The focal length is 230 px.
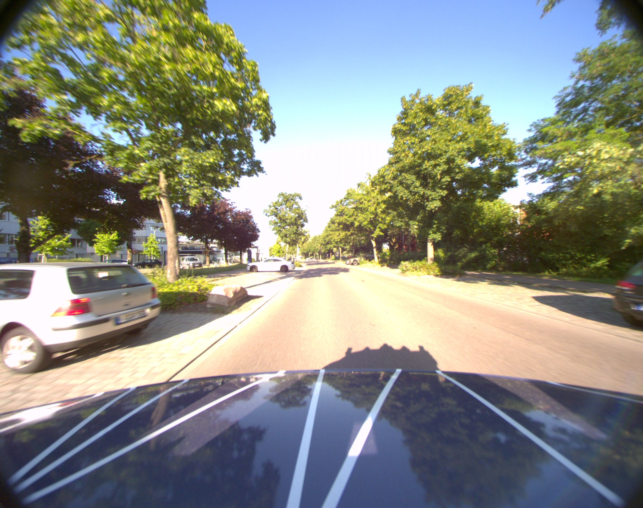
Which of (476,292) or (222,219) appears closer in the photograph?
(476,292)

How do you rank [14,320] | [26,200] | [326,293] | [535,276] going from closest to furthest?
1. [14,320]
2. [326,293]
3. [26,200]
4. [535,276]

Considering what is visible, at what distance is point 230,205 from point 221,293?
3628 centimetres

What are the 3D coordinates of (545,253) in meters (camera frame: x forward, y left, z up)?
(14.15, -13.98, 0.22)

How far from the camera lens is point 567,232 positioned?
39.8 feet

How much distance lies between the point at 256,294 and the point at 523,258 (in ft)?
60.2

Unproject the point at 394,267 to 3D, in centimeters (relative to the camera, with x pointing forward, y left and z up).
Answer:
(2974, -945, -149)

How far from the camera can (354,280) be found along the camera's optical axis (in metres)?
15.0

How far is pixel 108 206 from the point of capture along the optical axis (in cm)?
1406

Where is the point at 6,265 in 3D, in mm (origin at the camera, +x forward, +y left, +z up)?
(20214, 28308, -830)

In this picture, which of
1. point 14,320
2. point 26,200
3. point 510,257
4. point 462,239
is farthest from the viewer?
point 462,239

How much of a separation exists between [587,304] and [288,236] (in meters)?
32.3

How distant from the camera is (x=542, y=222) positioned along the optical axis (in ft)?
45.0

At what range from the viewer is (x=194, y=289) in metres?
7.29

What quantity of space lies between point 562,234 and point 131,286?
19.6m

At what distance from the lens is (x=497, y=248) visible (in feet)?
60.3

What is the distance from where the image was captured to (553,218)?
1288 cm

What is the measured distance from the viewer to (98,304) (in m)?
3.30

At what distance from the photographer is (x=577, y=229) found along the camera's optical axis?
1186 cm

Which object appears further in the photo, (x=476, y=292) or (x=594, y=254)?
(x=594, y=254)

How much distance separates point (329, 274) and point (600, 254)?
1665 cm

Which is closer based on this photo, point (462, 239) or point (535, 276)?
point (535, 276)

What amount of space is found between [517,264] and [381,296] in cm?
1577
